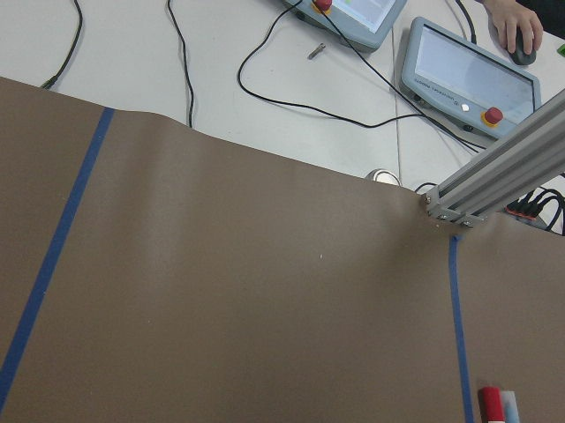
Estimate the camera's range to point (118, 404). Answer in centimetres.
~30.8 centimetres.

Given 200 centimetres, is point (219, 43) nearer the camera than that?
Yep.

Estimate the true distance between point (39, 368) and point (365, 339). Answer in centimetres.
~27.7 centimetres.

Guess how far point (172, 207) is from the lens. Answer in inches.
~15.4 inches.

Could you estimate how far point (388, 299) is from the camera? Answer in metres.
~0.424 metres.

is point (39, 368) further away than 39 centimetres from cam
Nope.

